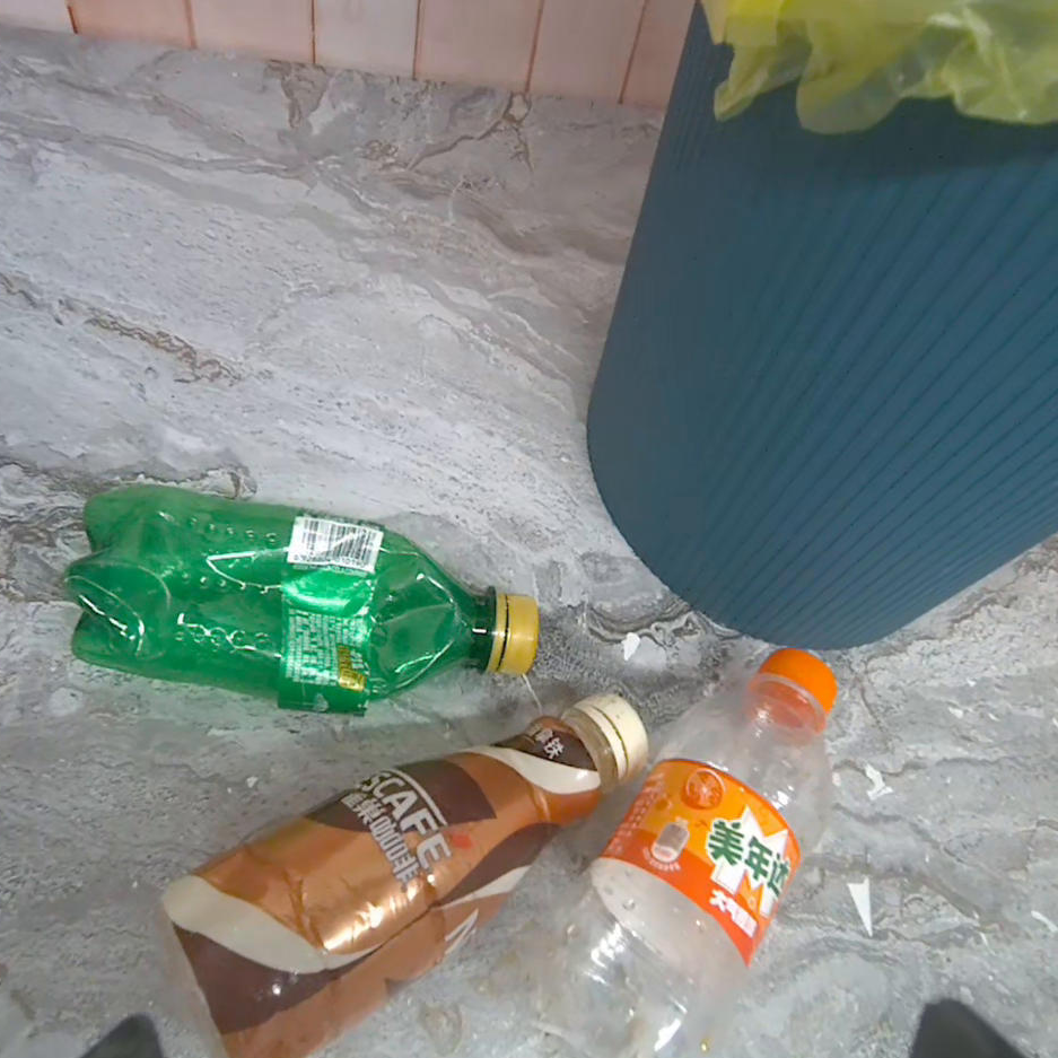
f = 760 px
Prompt: If a hand at the photo's centre retreats from the brown bottle seen at (347,899), does it go right or left?
Response: right

Prompt: Discarding the one that sits higher in the picture, which of the green bottle seen at (256,599) or the brown bottle seen at (347,899) is kept?
Response: the brown bottle

Prompt: In a list sorted by decreasing x-coordinate, would an object exactly at the image centre come before or after the brown bottle seen at (347,899)?
Response: before

Prompt: Suppose the gripper picks items starting from the bottom of the frame and working up. Which of the brown bottle seen at (347,899) or the green bottle seen at (256,599) does it pick second?
Response: the green bottle

